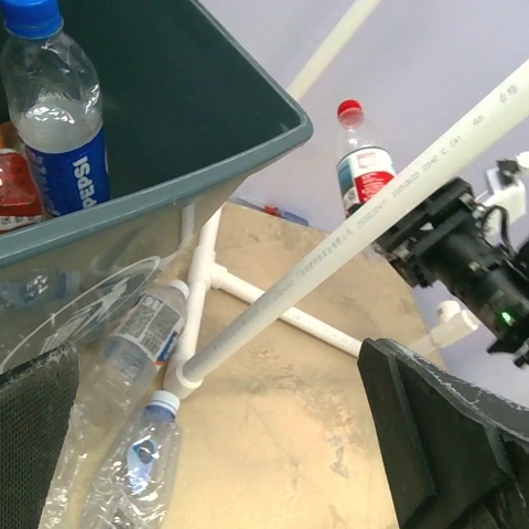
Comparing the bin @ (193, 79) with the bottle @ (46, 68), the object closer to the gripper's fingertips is the bottle.
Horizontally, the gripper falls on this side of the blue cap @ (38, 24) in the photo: right
